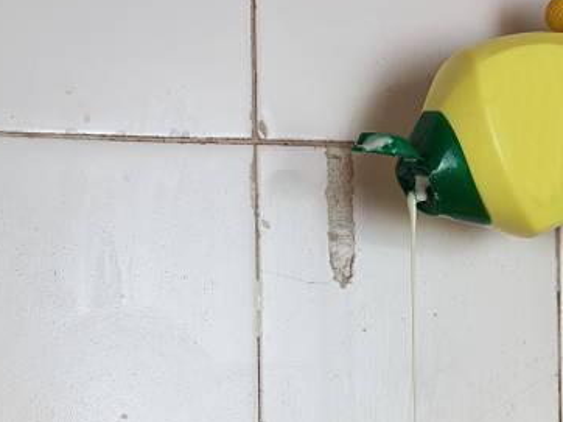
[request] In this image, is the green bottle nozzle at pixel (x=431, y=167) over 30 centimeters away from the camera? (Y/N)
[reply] Y.
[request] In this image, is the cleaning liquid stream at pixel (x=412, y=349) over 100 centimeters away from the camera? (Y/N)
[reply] N.
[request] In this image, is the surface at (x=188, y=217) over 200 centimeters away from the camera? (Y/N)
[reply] N.
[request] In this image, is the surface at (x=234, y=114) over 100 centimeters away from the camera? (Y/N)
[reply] N.
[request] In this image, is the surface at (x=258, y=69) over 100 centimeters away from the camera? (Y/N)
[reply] N.
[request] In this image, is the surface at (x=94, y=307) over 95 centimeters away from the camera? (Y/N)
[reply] N.
